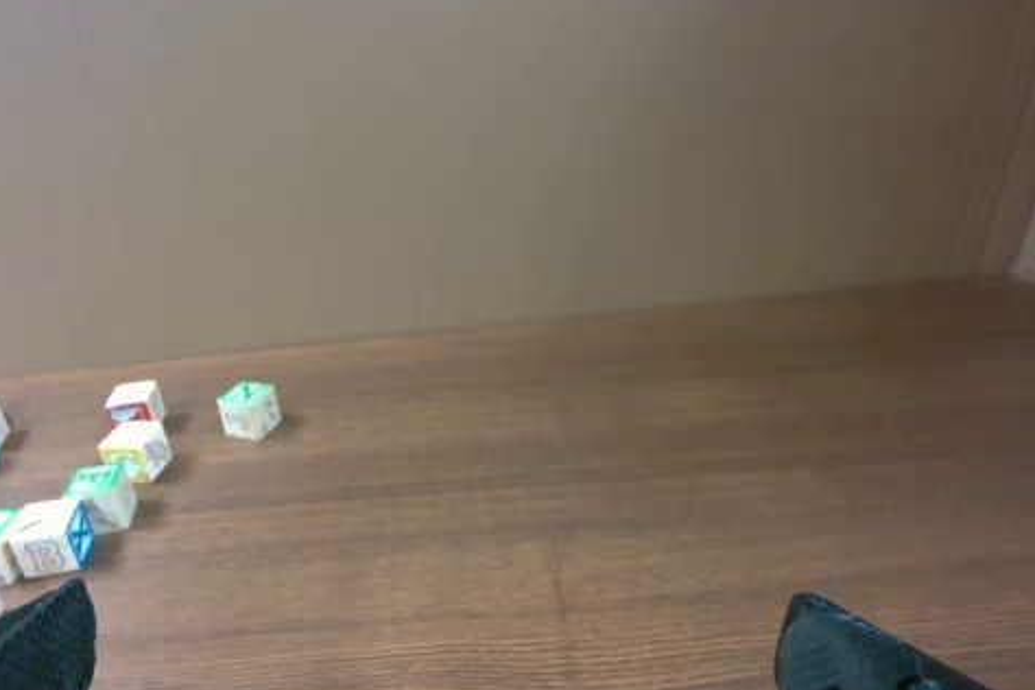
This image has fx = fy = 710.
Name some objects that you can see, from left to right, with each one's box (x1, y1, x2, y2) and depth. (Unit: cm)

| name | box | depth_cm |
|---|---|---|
| white alphabet block | [9, 498, 94, 579] | 37.3 |
| white alphabet block | [66, 463, 138, 535] | 40.5 |
| white alphabet block | [98, 421, 172, 483] | 44.7 |
| white alphabet block | [105, 380, 166, 426] | 50.1 |
| white alphabet block | [218, 380, 282, 441] | 48.4 |

